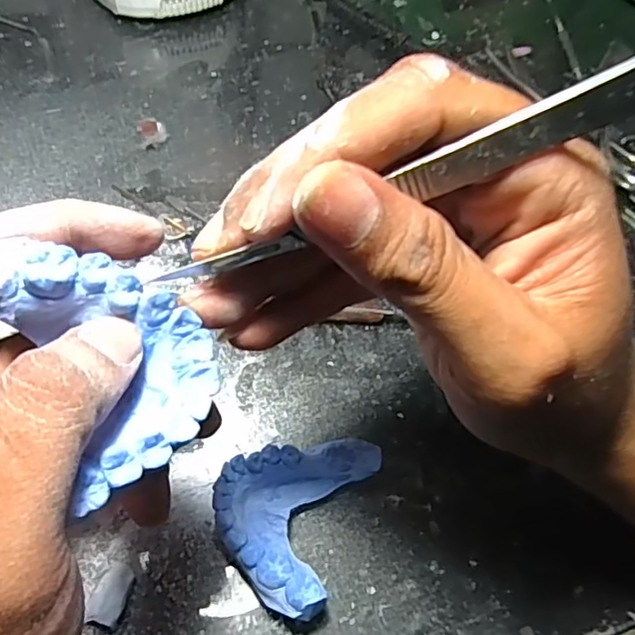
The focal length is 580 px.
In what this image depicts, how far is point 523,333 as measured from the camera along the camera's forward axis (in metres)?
0.132

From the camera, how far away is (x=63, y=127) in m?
0.354

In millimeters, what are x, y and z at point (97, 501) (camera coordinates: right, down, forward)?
(-49, 41, 123)

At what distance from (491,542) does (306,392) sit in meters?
0.101

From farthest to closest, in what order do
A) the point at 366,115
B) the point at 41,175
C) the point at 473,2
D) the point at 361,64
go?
the point at 473,2, the point at 361,64, the point at 41,175, the point at 366,115

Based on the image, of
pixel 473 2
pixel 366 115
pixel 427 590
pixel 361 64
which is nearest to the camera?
pixel 366 115

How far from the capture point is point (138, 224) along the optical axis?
0.155 m

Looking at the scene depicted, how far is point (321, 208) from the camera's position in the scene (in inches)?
4.75

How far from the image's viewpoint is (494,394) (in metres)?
0.137

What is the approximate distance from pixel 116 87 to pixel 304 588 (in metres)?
0.331

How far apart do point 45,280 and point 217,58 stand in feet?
1.073

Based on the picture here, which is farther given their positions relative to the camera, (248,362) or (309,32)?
(309,32)

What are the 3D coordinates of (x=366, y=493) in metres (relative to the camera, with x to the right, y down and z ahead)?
(0.020, 0.075, 0.243)

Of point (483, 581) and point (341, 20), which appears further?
point (341, 20)

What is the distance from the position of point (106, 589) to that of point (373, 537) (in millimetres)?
105

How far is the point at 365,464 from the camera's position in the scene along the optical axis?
227 mm

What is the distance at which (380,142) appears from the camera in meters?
0.126

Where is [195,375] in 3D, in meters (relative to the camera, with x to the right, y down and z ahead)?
(-0.032, 0.015, 0.146)

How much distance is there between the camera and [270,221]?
0.128 metres

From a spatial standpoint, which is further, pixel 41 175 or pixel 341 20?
pixel 341 20

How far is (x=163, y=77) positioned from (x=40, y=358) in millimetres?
328

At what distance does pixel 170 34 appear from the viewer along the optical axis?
1.382ft

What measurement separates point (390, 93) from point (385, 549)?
0.177m
